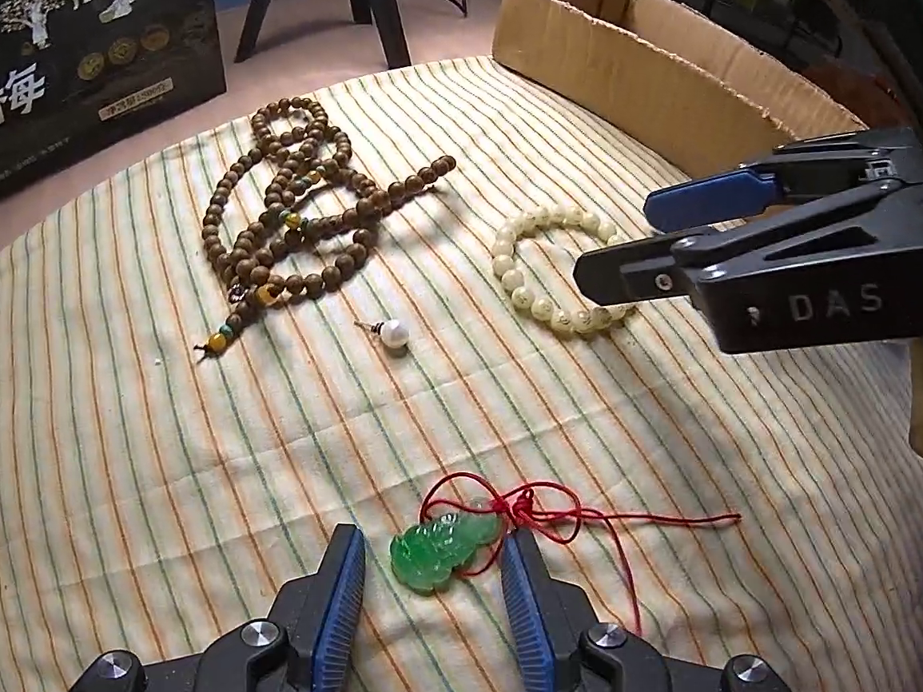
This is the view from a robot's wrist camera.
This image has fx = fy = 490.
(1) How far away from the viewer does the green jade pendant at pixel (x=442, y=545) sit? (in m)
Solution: 0.124 meters.
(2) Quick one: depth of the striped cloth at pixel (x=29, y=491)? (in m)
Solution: 0.119 meters.
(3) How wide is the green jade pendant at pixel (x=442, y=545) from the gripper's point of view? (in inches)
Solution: 0.6 inches.
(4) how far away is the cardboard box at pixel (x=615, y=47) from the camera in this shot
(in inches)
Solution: 7.2 inches.
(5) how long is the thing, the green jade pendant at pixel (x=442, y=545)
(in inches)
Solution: 1.2 inches.
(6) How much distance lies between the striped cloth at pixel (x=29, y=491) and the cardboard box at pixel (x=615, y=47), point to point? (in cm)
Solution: 31.3 centimeters.
